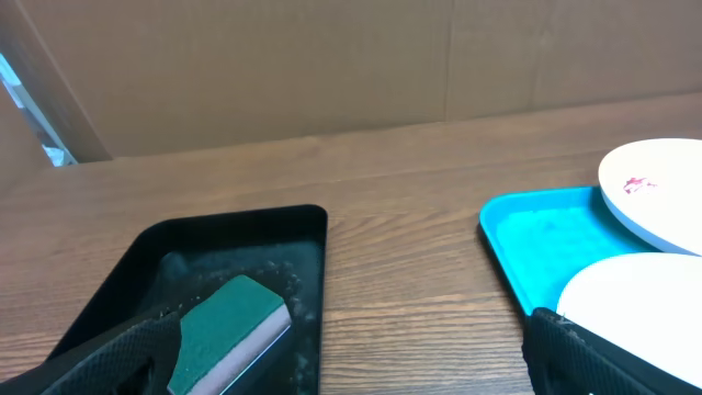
Query: Camera view: the tray at 552,229 left or right of the gripper?
Result: right
Query: Up or down, and how much, to bring the fingers in line with the sponge at 235,324 in the wrist camera picture? Use m. Round it.
Result: 0.12 m down
Query: How far does the white plate at 632,296 sit from the gripper fingertips? Use m. Round it.
Result: 0.27 m
Query: If I'm looking through this camera, how far away is the sponge at 235,324? Use m. Round it.
Result: 0.25 m
Query: With respect to the gripper, is the sponge at 235,324 located on the left or on the right?
Result: left
Query: tcp to the tray at 552,229 along the approach axis, how far
Use m. Round it.
Result: 0.22 m
